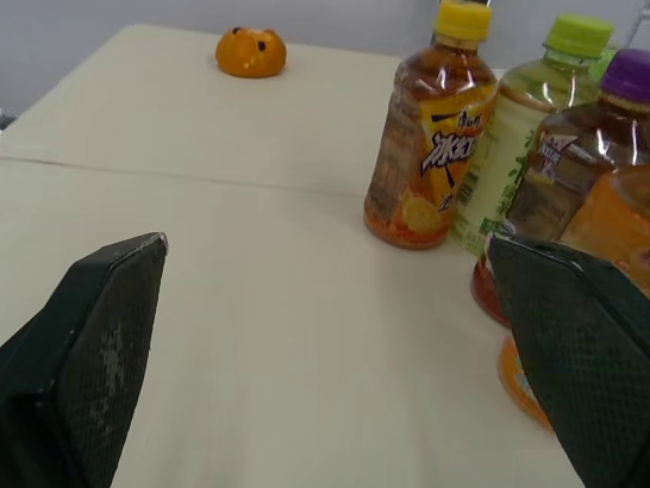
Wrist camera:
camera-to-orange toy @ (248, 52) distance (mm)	596
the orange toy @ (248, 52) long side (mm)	93
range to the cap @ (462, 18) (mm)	265
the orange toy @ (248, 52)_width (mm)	61
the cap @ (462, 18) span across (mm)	29
